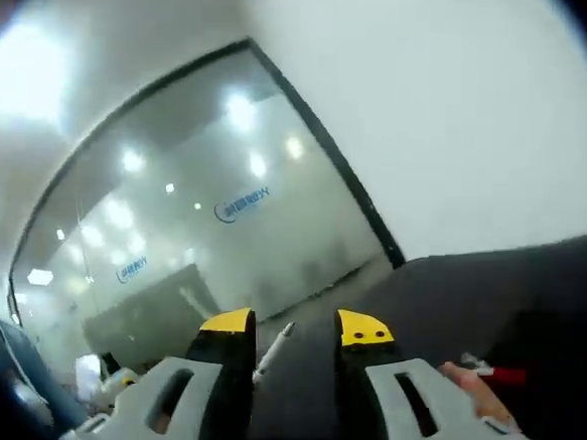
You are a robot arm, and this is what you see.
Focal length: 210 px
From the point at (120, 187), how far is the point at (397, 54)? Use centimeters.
Estimated: 130.3 cm.
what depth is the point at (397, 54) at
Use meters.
0.323 m or so.
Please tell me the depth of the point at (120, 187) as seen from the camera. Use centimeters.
About 86.3 cm.
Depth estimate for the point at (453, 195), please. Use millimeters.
The point at (453, 195) sits about 400 mm away.
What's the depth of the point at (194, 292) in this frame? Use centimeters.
That's 79.7 cm.
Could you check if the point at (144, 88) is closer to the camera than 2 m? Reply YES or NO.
YES.
